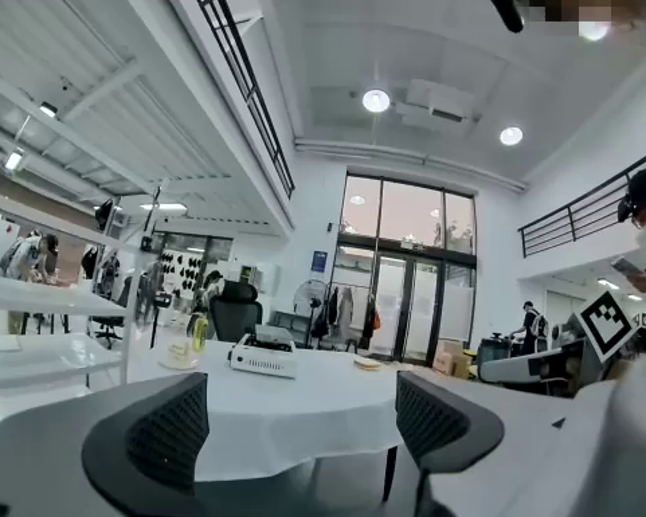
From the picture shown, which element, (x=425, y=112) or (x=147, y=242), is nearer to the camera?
(x=147, y=242)

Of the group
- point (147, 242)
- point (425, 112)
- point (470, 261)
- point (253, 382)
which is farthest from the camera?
point (470, 261)

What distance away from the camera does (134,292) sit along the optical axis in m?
1.039

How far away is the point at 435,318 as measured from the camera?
4335mm

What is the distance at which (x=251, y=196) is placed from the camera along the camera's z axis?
9.476 feet

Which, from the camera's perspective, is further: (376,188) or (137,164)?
(376,188)

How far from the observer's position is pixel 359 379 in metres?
0.827

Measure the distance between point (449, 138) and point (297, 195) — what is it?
420.0 cm

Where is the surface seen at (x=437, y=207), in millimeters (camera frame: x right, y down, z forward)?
(3011, -1365, 4994)

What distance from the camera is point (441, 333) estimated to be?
4239 millimetres

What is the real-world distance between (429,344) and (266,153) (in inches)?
194.82

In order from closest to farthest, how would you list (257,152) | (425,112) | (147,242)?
(147,242), (257,152), (425,112)

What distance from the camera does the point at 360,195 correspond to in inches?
199.68

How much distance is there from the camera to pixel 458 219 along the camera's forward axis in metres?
4.910

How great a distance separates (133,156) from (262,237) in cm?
306.4

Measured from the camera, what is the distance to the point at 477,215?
4753 mm

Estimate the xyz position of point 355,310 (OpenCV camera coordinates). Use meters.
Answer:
(0.721, 1.151, 4.365)

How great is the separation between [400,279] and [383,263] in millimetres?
555

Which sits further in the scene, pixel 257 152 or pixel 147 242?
pixel 257 152

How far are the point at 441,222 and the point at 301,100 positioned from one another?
4506 mm

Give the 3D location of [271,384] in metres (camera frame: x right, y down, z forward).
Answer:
(-0.172, 0.439, 0.612)

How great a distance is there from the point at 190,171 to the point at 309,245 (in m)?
2.796

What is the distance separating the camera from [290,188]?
4738 mm
